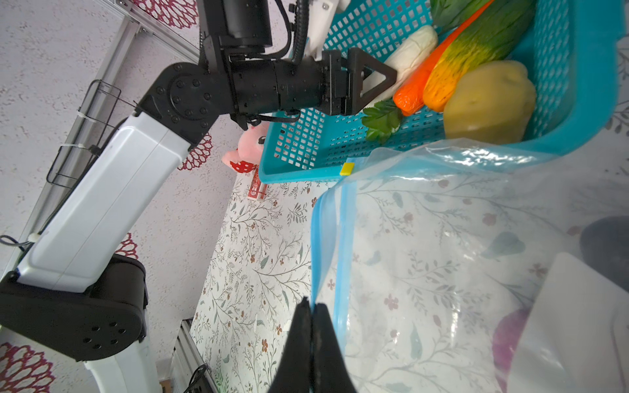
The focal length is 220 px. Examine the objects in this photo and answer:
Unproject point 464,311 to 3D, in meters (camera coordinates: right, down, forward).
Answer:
(0.145, 0.108, 0.210)

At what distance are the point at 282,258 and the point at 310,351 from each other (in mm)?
363

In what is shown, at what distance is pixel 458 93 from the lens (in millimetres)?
217

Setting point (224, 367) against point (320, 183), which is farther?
point (224, 367)

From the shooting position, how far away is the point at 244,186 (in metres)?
0.636

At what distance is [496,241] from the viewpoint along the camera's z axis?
20.7cm

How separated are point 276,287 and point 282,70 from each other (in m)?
0.336

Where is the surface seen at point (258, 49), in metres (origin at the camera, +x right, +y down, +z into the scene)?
(-0.057, -0.139, 0.232)

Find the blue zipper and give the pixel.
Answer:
(341, 238)

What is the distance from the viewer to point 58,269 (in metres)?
0.199

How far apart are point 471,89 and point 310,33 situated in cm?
18.0

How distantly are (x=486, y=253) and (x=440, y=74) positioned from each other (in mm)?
180

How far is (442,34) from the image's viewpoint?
0.295 m

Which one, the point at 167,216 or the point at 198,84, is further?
the point at 167,216

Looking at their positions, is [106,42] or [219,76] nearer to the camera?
[219,76]

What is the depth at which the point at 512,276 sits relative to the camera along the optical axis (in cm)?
19.3

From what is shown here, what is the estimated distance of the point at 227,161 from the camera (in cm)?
56.9

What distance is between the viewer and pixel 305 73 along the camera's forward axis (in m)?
0.251
